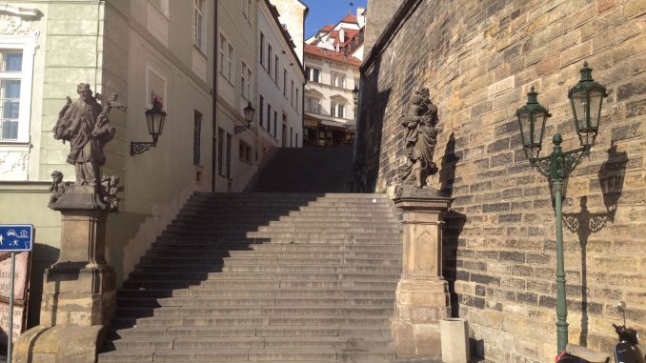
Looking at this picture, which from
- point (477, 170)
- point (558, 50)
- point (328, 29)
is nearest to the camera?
point (558, 50)

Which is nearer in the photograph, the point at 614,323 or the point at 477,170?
the point at 614,323

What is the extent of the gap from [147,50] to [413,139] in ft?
18.3

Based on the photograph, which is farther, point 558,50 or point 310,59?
point 310,59

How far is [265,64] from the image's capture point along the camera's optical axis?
2550 centimetres

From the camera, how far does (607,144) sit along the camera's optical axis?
6.09m

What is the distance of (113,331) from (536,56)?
7.41 m

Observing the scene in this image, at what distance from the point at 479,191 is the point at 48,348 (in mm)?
6691

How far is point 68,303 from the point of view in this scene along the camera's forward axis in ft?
26.2

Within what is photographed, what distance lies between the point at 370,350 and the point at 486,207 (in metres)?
2.80

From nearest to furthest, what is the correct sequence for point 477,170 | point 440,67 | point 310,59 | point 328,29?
point 477,170 → point 440,67 → point 310,59 → point 328,29

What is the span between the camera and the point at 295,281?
10.3 m

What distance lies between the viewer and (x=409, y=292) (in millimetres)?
8516

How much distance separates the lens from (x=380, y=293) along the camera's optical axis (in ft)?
32.8

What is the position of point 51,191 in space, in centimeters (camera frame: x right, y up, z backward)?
(-409, -16, -835)

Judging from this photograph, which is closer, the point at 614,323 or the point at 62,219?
the point at 614,323

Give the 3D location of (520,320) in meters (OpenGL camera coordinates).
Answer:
(2.63, -1.85, -7.37)

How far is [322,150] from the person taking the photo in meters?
29.7

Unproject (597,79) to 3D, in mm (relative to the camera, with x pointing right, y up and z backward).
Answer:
(3142, 1165, -6324)

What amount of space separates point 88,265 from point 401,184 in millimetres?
4942

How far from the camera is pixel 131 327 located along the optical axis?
8.75 meters

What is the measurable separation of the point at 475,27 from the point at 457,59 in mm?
743

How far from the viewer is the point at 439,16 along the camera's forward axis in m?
11.5
